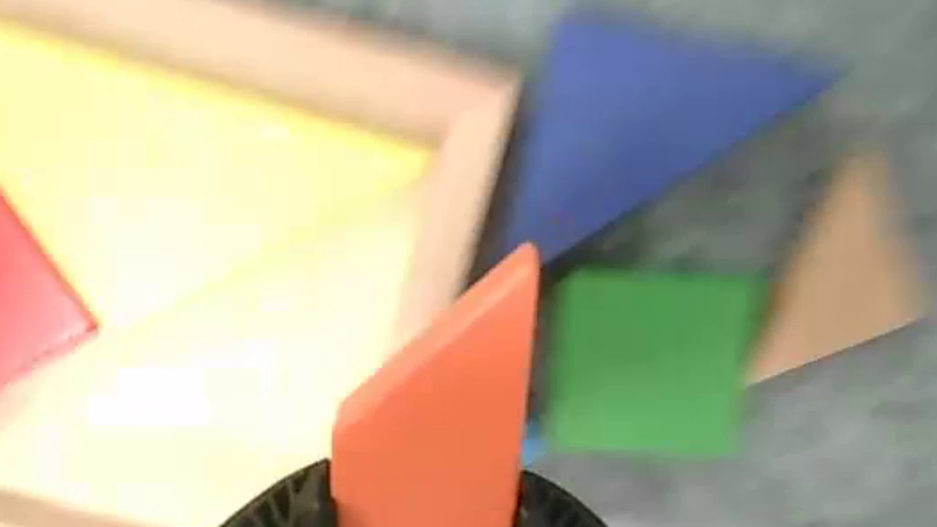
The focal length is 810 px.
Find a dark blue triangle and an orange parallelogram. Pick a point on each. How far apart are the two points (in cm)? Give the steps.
Dark blue triangle: pixel (629, 127), depth ≈ 14.7 cm
Orange parallelogram: pixel (429, 458), depth ≈ 11.6 cm
Difference in the image plane ≈ 6.7 cm
Depth difference = 14.7 - 11.6 = 3.1 cm
Distance = √(difference in the image plane² + depth difference²) = √(6.7² + 3.1²) = 7.4 cm
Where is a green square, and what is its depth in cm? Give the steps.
Pixel: (646, 359)
Edge pixels: (645, 452), (652, 273)
Size in pixels = √((652 - 645)² + (452 - 273)²) = 179 px
Physical size ≈ 3.6 cm
Distance from the camera = focal length × physical size / size in pixels = 810 × 3.6 / 179 = 16.3 cm
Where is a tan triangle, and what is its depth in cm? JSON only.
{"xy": [843, 288], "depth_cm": 15.4}
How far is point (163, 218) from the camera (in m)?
0.151
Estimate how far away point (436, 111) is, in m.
0.144
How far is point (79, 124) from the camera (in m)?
0.147
